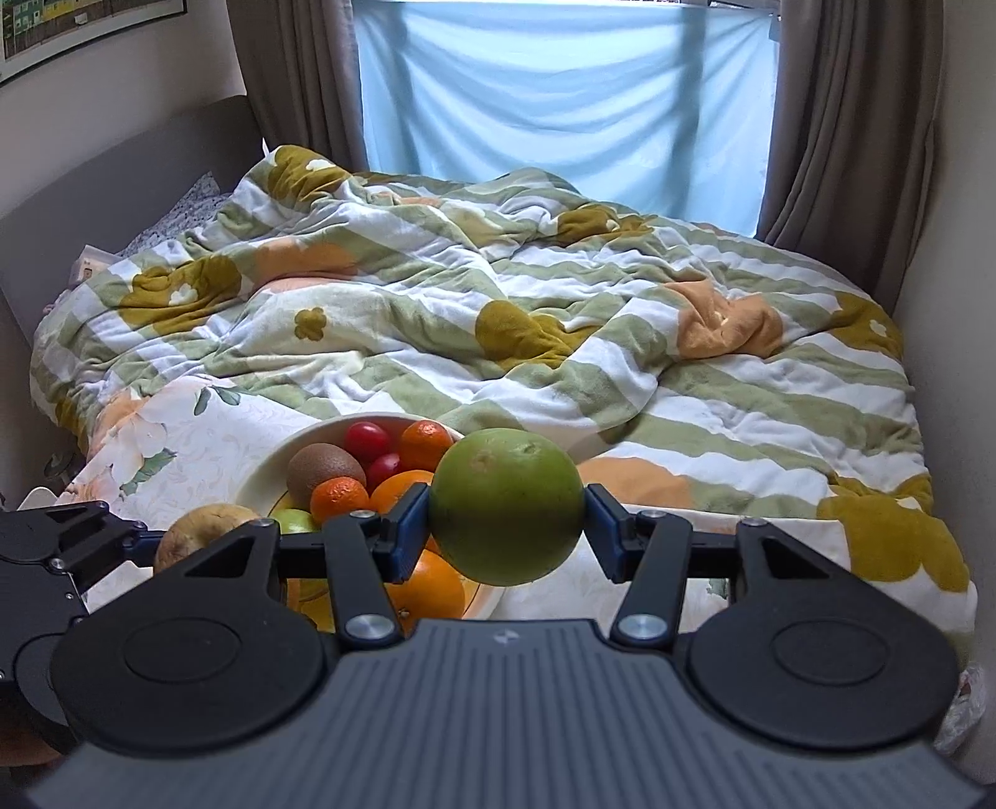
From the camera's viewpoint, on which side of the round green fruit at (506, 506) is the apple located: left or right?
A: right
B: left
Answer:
B: left
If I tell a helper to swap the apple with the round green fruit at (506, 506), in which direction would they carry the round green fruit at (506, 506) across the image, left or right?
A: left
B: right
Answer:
A: left
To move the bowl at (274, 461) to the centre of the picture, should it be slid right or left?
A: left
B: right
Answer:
B: right
